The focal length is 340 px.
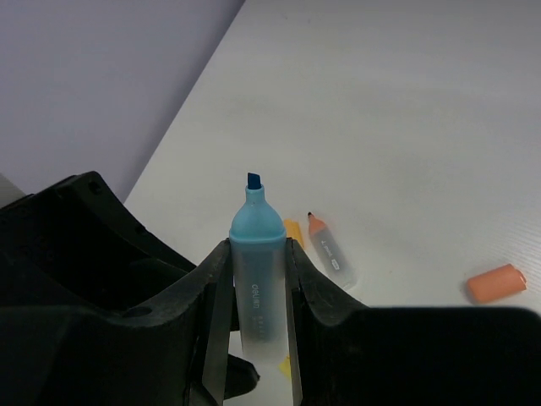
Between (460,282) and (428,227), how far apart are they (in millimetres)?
61

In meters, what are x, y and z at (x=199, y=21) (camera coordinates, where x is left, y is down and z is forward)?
(0.134, -0.341, 0.616)

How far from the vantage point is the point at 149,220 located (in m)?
0.561

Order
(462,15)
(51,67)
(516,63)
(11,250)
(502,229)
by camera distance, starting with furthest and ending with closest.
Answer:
(51,67)
(462,15)
(516,63)
(502,229)
(11,250)

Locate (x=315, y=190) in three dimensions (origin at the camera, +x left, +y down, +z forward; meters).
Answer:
(-0.055, -0.019, 0.423)

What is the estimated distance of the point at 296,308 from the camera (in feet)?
0.276

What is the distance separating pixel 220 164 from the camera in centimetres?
52.3

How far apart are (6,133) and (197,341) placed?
55.3cm

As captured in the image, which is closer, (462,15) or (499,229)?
(499,229)

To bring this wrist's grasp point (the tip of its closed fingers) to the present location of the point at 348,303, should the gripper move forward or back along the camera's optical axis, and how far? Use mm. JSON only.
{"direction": "back", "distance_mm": 68}

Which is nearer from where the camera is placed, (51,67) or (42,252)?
(42,252)

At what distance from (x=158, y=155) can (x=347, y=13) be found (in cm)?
39.3

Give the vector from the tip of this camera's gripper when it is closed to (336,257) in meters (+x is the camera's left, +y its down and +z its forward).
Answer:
(-0.076, 0.039, 0.221)

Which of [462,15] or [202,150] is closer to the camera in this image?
[462,15]

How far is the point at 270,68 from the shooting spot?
54.3cm

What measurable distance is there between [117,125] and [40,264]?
51.3cm

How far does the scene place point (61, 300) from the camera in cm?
12.4

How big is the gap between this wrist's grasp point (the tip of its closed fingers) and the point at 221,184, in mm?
369

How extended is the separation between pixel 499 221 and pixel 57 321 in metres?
0.367

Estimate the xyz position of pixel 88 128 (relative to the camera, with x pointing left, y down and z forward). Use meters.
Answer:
(0.303, -0.127, 0.546)

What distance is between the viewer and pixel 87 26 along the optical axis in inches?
19.37

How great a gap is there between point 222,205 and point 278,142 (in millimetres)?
122

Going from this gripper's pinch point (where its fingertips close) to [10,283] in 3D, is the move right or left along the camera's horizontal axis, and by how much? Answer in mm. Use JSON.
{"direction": "left", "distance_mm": 85}

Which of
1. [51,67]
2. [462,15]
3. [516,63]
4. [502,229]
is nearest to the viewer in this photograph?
[502,229]

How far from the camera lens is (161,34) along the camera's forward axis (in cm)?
57.4

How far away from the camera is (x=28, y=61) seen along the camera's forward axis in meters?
0.457

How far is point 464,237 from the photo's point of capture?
0.324 m
